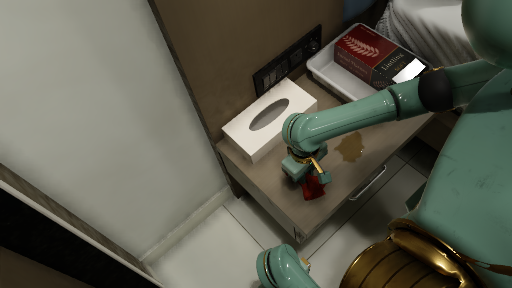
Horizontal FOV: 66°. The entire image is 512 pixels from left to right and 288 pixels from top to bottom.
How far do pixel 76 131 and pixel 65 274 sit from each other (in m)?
0.332

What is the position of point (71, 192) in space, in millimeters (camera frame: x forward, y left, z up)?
(922, 428, -112)

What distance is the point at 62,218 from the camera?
33.39 inches

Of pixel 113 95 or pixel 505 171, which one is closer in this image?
pixel 505 171

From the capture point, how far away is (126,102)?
86.6 cm

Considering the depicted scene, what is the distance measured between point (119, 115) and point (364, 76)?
2.284ft

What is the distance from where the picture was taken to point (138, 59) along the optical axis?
2.677ft

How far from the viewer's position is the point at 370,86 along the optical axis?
117.4 centimetres

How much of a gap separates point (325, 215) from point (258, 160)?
0.237 m

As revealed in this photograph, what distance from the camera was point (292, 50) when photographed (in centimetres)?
109.5

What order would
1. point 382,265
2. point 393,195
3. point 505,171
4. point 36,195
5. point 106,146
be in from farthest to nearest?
point 393,195 > point 106,146 > point 36,195 > point 382,265 > point 505,171

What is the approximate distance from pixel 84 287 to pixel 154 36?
0.607m

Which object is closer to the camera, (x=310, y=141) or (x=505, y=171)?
(x=505, y=171)

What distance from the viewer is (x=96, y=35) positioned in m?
0.719

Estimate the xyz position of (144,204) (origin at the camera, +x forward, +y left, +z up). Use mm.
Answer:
(1152, 323, -175)

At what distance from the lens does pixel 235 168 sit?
113.1cm

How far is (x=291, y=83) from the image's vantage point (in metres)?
1.156

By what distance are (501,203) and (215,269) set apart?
1.135 meters

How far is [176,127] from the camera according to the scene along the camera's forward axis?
103.4cm

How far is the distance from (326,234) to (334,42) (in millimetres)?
640

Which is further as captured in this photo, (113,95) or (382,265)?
(113,95)

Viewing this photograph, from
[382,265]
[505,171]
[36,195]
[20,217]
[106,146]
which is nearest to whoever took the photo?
[505,171]

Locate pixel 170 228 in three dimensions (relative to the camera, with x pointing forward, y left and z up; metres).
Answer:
(1.343, 0.289, -0.285)
